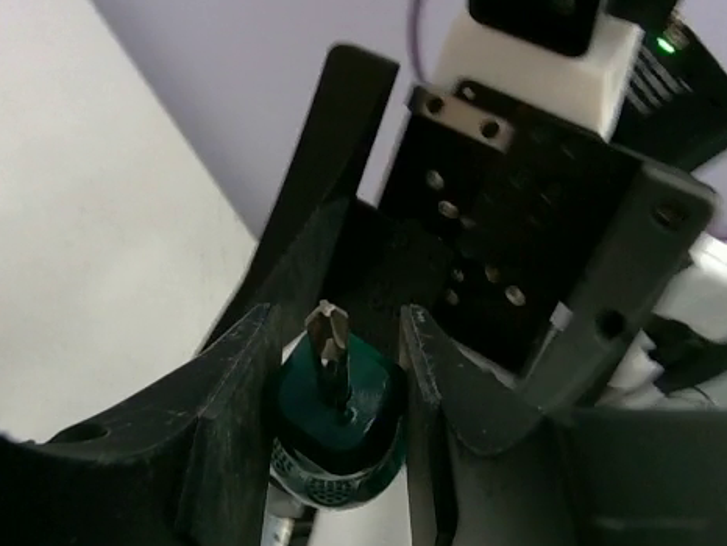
Prompt: When you look at this photo, can you tell me which of the two, the spot at (314, 470) or the spot at (710, 418), is positioned farther away from the camera that took it?
Options: the spot at (710, 418) | the spot at (314, 470)
Response: the spot at (314, 470)

Prompt: Nearer to camera: the spot at (721, 278), or the spot at (198, 49)?
Options: the spot at (721, 278) | the spot at (198, 49)
Response: the spot at (721, 278)

Prompt: Please report the distance between the lens and the spot at (226, 200).
Options: 45.9cm | 75.2cm | 28.0cm | 17.1cm
Response: 75.2cm

Prompt: How far does the spot at (314, 470) sit from the spot at (198, 49)?
Options: 101.4cm | 66.6cm
Response: 66.6cm

